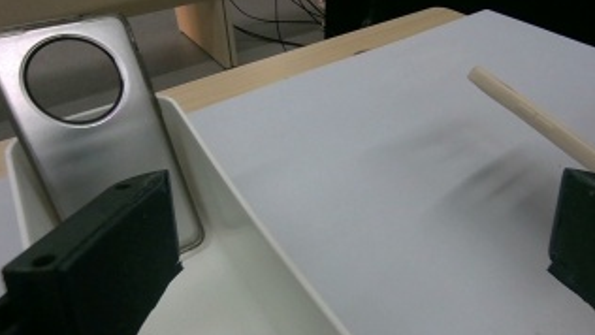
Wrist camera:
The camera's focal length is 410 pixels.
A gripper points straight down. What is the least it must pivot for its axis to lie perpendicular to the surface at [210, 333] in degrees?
1°
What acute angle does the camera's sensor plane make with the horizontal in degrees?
49°
